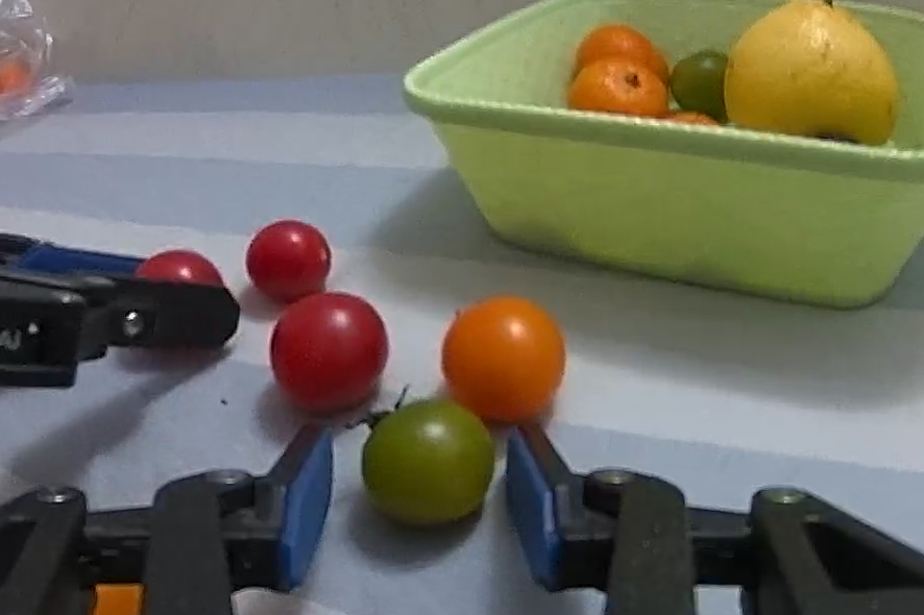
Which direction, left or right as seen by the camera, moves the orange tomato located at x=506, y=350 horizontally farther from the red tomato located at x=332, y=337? right
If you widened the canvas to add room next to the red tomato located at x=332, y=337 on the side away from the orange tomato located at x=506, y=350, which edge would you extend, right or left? left
